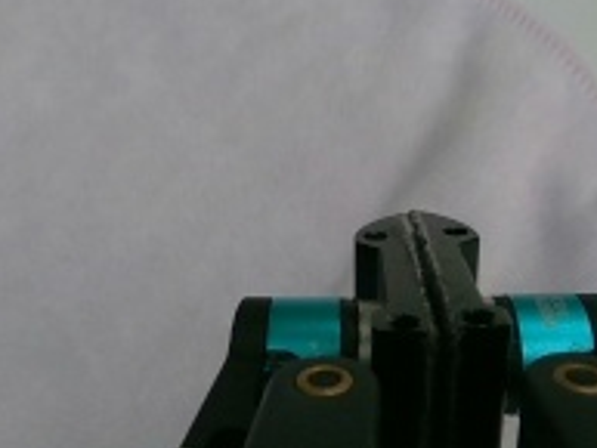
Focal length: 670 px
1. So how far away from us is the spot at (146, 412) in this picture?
13.4 cm
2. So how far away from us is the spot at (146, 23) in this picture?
18.4 cm
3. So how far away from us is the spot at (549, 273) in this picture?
13.5 cm
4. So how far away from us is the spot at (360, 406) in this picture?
6.7 cm
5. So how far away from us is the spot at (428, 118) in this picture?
15.7 cm
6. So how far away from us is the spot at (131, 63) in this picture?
17.8 cm
